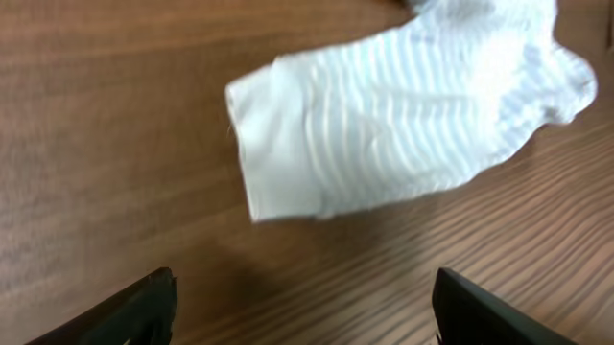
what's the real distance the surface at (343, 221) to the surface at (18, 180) 14.0 centimetres
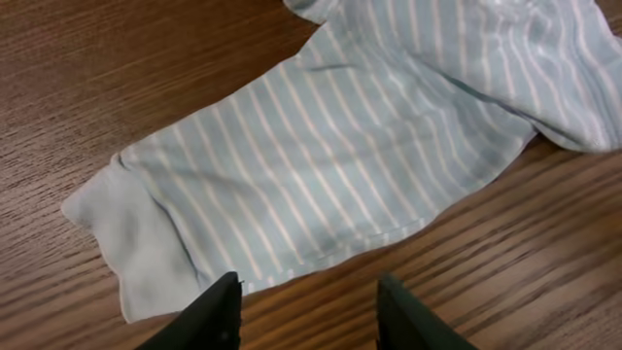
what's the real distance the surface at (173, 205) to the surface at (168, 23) 8.8 centimetres
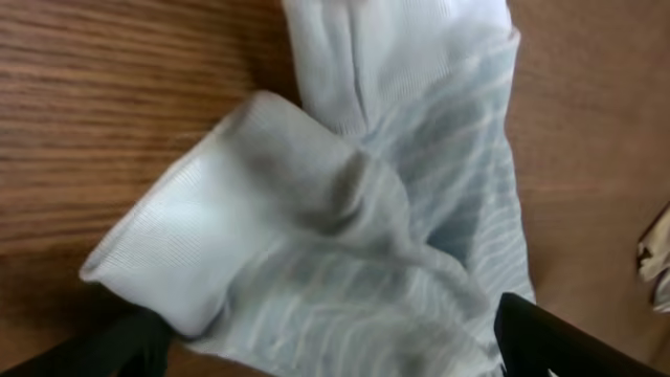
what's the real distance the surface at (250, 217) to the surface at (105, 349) 4.4 centimetres
